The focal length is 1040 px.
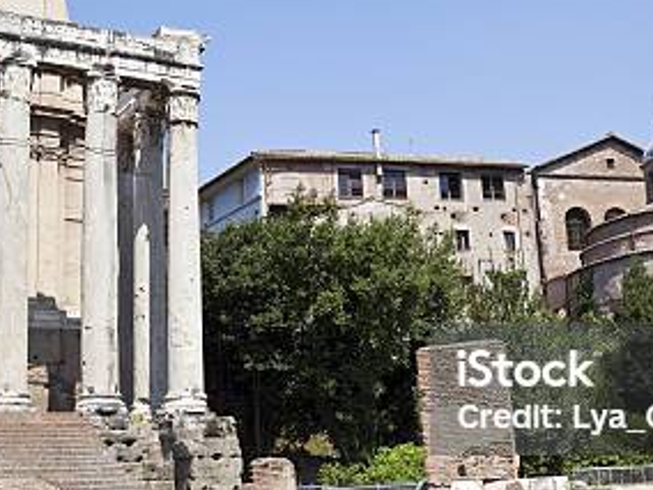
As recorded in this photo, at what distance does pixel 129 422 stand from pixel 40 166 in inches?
382

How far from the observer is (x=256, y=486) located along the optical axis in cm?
2190

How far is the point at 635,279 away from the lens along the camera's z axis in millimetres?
41868

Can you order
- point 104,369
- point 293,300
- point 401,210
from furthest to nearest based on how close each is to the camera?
point 401,210, point 293,300, point 104,369

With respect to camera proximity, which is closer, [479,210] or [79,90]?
[79,90]

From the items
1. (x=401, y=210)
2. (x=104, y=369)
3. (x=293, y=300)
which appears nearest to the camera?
(x=104, y=369)

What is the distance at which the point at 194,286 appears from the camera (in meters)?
27.5

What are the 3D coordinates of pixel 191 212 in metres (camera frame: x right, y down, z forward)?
(-3.62, -0.87, 27.84)

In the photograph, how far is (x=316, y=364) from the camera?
105ft

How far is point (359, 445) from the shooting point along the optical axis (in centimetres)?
3214

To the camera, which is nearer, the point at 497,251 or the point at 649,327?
the point at 649,327

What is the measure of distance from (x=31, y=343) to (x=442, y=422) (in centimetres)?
1484

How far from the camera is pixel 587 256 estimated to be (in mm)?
49454

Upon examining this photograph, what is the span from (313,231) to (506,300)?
800cm

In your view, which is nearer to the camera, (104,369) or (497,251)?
(104,369)

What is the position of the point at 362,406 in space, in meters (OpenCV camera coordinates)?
(1.10, 4.98, 32.22)

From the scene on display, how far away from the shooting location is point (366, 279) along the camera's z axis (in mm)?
31722

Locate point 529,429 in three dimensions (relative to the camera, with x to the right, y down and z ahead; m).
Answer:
(5.11, 4.63, 26.27)

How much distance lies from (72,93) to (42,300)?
666 centimetres

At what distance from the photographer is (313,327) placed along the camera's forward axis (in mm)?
32001

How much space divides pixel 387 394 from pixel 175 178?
10648 millimetres

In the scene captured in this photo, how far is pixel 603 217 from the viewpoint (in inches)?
2199

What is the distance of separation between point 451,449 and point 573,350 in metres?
10.2
